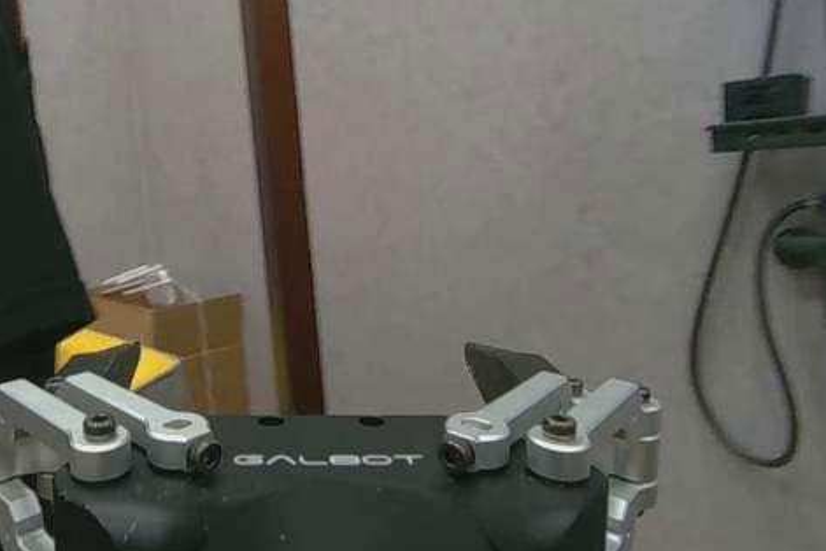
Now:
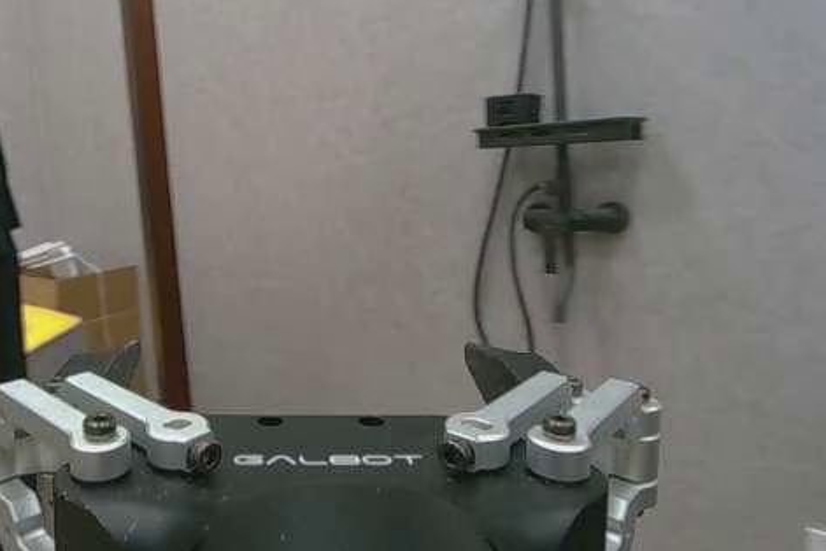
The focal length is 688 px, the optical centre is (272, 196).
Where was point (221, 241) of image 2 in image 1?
[341, 268]
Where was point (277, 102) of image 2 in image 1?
[412, 103]
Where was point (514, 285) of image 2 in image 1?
[756, 339]
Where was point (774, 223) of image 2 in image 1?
out of view
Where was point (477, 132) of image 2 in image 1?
[712, 130]
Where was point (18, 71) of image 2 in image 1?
[115, 80]
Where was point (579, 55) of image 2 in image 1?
out of view
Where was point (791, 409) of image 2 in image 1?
out of view
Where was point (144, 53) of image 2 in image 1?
[271, 12]
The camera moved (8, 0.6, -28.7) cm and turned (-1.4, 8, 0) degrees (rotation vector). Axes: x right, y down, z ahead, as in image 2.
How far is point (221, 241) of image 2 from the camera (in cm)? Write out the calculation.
Match in image 1: (341, 268)
Lens distortion: small
With the camera's turn undone = (341, 268) rotated by (1.4, -8, 0) degrees = (245, 251)
Parallax in x = 245 - 221 = 24 px
Pixels from centre = 245 - 272 = -27 px
Depth = (focal length · move right - pixels from centre · move ahead) / parallax = (688 · 8 - (-27) · (-28.7)) / 24 = (5504 - 774.9) / 24 = 4729.1 / 24 = 197.0 cm
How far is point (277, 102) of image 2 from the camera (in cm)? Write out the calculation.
Match in image 1: (412, 103)
Lens distortion: small
With the camera's turn undone = (412, 103) rotated by (1.4, -8, 0) degrees = (314, 88)
Parallax in x = 314 - 277 = 37 px
Pixels from centre = 314 - 272 = 42 px
Depth = (focal length · move right - pixels from centre · move ahead) / parallax = (688 · 8 - 42 · (-28.7)) / 37 = (5504 - (-1205.4)) / 37 = 6709.4 / 37 = 181.3 cm
